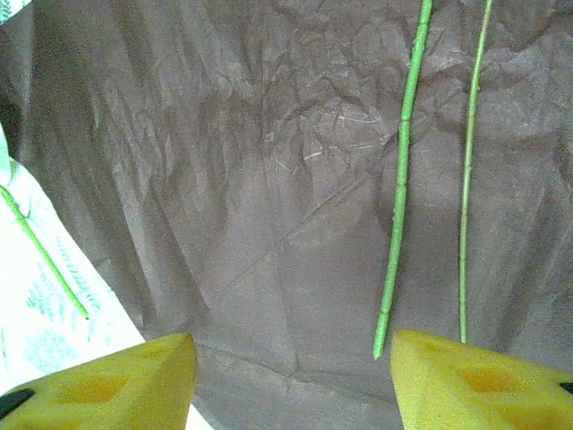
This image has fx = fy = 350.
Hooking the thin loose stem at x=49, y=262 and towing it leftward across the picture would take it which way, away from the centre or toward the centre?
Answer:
Away from the centre.
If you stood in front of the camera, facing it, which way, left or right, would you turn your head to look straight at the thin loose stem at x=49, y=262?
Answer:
Right.
